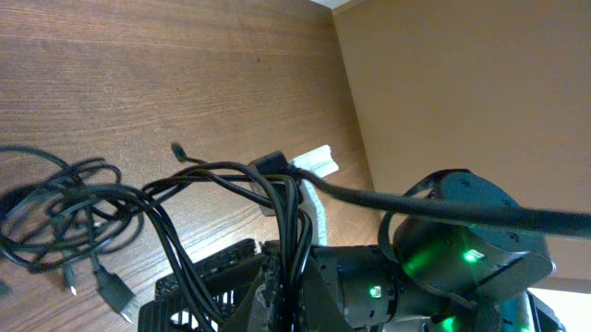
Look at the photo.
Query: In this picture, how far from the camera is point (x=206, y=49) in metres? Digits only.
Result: 0.459
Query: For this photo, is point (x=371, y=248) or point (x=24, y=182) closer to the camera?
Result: point (x=371, y=248)
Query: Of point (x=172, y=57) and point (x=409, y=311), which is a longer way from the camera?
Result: point (x=172, y=57)
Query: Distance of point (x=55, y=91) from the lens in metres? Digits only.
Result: 0.291
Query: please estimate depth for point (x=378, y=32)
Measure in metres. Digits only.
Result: 0.850
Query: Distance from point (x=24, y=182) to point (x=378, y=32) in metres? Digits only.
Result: 0.853
